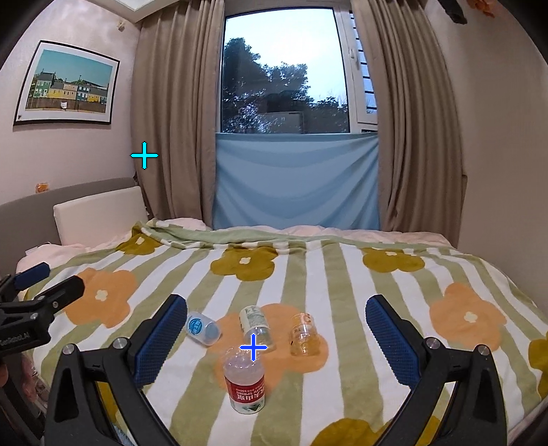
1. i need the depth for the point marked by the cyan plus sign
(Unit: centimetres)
123.6 cm
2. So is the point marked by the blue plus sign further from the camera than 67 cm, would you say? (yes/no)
No
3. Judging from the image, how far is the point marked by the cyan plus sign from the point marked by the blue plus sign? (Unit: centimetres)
141.3 cm
